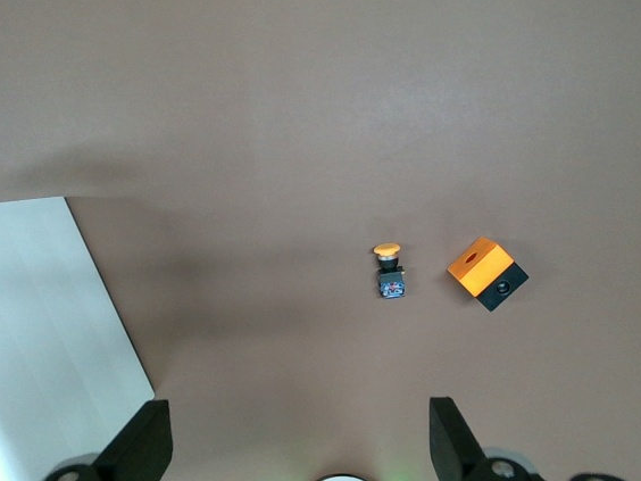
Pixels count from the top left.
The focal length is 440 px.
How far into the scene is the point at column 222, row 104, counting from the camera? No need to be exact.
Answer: approximately 639 mm
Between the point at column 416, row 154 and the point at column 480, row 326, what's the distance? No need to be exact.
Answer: approximately 283 mm
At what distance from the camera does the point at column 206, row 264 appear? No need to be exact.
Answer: approximately 682 mm
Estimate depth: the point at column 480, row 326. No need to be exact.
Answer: approximately 674 mm
